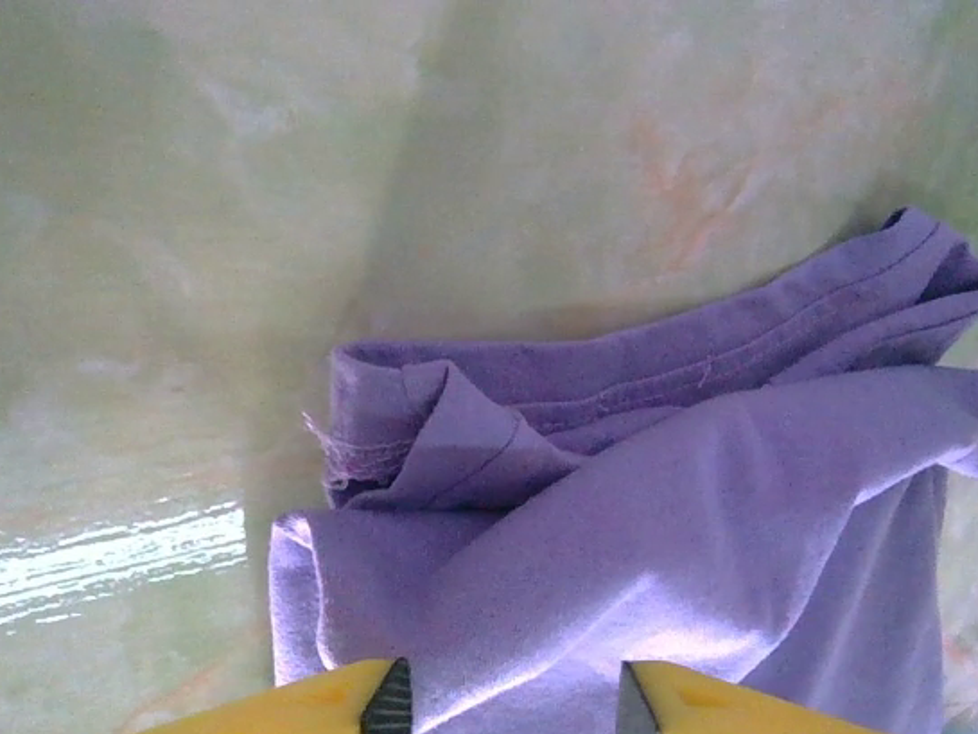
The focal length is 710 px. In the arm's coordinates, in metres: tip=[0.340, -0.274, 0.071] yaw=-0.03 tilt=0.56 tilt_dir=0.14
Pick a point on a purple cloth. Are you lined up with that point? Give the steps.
Purple cloth: pixel (702, 489)
Spot straight below the gripper: (396, 518)
Error right in the picture: about 0.055 m
Error up in the picture: about 0.000 m
Picture right, in the arm's axes = (cos(yaw), sin(yaw)) = (cos(-0.03), sin(-0.03)) = (1.000, -0.030)
Picture up, in the arm's axes = (-sin(yaw), cos(yaw)) = (0.030, 1.000)
Move = error right * picture right + error up * picture up = 0.055 * (1.000, -0.030) + 0.000 * (0.030, 1.000) = (0.055, -0.002) m
New position = tip + move = (0.340, -0.274) + (0.055, -0.002) = (0.395, -0.276) m
Length of the move = sqrt(0.055^2 + (-0.002)^2) = 0.055 m
Lined up (within 0.02 m)? 0.055 >= 0.02, so no
